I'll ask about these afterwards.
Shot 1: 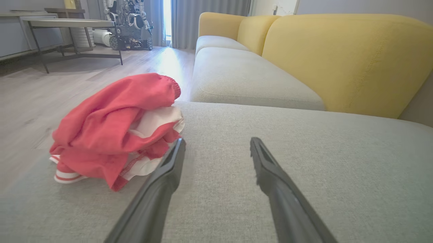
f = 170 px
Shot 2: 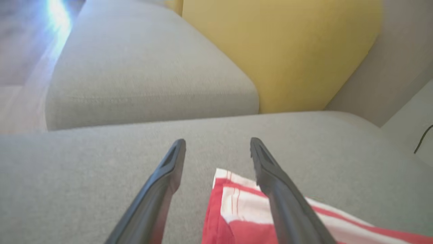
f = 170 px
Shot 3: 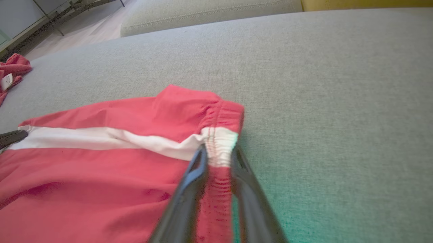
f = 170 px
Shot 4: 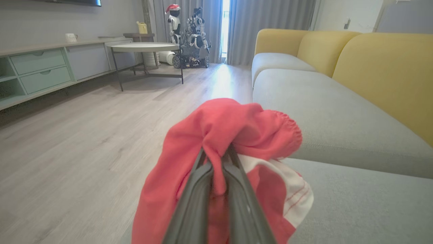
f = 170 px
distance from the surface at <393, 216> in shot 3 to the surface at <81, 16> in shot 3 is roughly 10 feet
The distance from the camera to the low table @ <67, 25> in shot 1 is 5 feet.
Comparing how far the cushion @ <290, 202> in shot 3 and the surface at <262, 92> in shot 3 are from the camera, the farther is the surface at <262, 92> in shot 3.
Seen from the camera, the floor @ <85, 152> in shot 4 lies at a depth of 3 feet.
